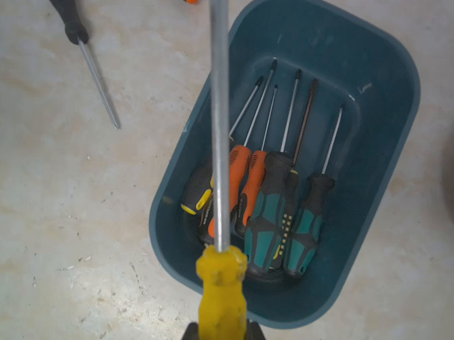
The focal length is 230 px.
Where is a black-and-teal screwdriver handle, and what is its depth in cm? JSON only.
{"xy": [264, 234], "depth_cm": 19.0}
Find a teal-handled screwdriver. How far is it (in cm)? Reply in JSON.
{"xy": [305, 236], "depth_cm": 21.6}
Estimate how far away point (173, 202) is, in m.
0.20
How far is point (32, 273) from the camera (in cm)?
24.4
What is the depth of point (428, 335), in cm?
24.3
